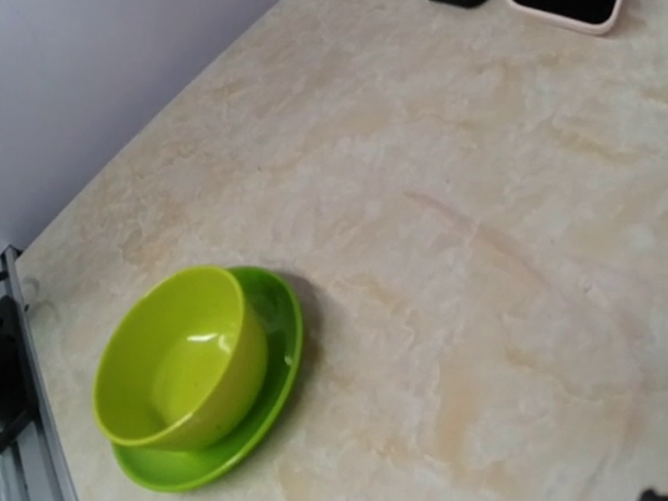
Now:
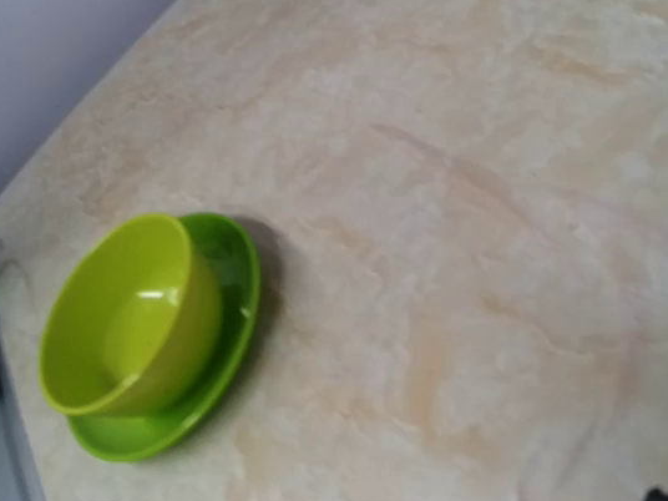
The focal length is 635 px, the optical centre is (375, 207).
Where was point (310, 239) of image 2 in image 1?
[348, 295]
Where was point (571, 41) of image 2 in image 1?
[586, 122]
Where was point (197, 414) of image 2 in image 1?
[243, 450]
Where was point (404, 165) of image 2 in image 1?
[434, 230]
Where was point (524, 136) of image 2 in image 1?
[543, 208]
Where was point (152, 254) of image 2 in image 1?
[201, 303]
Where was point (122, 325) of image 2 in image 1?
[168, 367]
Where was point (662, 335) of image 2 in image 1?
[663, 385]
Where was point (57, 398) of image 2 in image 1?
[112, 430]
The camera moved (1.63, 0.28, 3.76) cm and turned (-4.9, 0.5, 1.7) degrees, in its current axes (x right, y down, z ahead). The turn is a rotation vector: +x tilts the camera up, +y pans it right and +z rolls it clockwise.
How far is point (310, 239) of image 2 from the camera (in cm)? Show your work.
Same point in image 1: (348, 295)
Lens distortion: small
With the camera's turn undone = (348, 295) rotated by (4.9, -0.5, -1.7) degrees = (344, 241)
Parallax in x = 344 - 310 = 34 px
Pixels from centre = 344 - 375 = -31 px
Depth = (focal length * move right - pixels from centre * move ahead) / parallax = (635 * 1.63 - (-31) * 3.76) / 34 = (1035.05 - (-116.56)) / 34 = 1151.61 / 34 = 33.9 cm
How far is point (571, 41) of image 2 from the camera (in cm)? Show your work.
Same point in image 1: (586, 122)
Lens distortion: too large to triangulate
Depth: about 32.3 cm
